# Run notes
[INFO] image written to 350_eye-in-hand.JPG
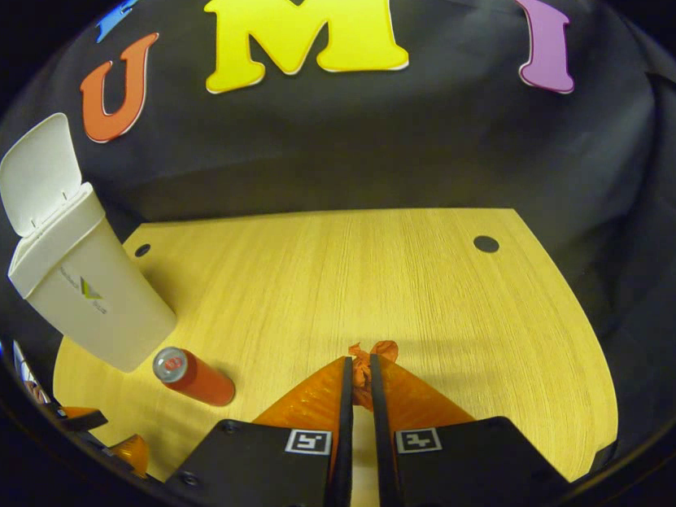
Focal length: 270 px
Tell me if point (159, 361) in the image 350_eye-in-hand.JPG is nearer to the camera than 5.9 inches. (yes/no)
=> No
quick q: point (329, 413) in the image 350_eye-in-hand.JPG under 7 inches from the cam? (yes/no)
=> Yes
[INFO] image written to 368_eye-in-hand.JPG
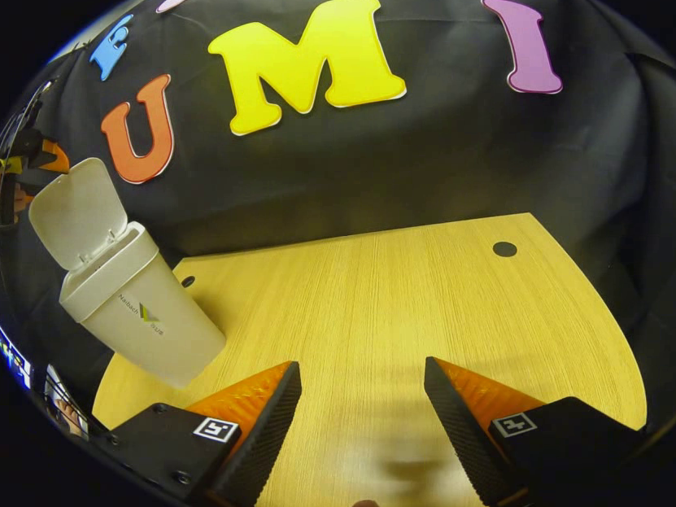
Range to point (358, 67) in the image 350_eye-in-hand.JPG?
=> 12.8 inches
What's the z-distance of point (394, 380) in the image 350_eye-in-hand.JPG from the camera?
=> 4.2 inches
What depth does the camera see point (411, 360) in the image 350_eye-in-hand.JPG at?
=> 12.5 inches
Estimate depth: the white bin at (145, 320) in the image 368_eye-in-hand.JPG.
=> 12.5 inches
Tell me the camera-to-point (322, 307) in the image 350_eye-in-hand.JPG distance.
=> 16.1 inches
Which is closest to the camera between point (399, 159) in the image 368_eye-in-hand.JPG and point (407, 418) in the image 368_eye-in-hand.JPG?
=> Point (407, 418) in the image 368_eye-in-hand.JPG
